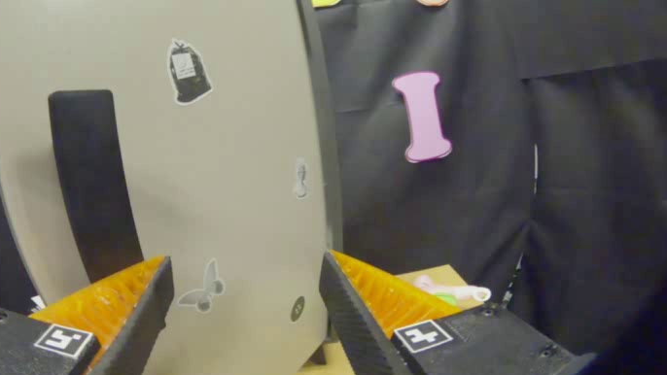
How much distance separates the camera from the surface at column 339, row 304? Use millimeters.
130 millimeters
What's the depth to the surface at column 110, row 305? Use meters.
0.088 meters
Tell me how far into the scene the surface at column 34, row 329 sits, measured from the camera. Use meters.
0.051 meters
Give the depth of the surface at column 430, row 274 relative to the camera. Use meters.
0.889 meters
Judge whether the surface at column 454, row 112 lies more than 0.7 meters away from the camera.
Yes
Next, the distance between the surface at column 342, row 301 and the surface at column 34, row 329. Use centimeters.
11.4 centimeters
